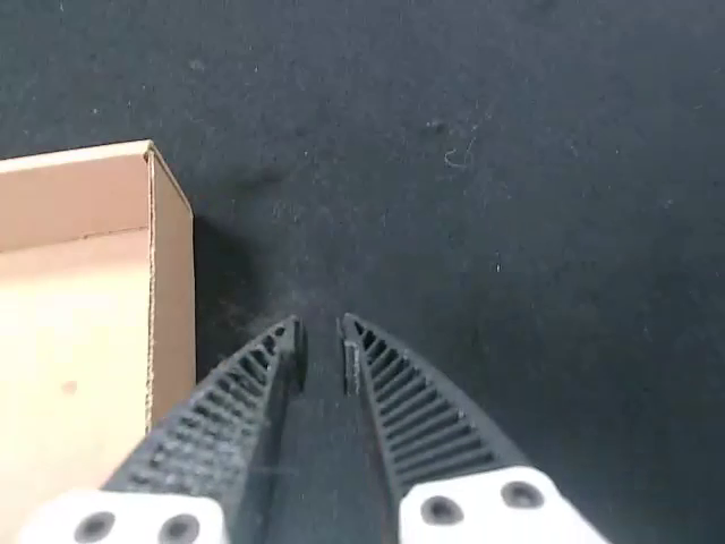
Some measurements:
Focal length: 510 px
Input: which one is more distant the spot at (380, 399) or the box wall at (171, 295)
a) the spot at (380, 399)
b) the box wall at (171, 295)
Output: b) the box wall at (171, 295)
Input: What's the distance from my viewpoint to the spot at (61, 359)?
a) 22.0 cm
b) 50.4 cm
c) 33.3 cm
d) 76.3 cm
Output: a) 22.0 cm
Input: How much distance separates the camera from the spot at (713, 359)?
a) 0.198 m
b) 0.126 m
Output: a) 0.198 m
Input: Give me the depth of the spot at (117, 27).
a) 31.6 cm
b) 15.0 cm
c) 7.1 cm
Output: a) 31.6 cm
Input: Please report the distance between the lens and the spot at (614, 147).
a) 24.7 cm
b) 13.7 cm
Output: a) 24.7 cm
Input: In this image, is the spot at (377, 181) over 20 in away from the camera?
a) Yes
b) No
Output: b) No
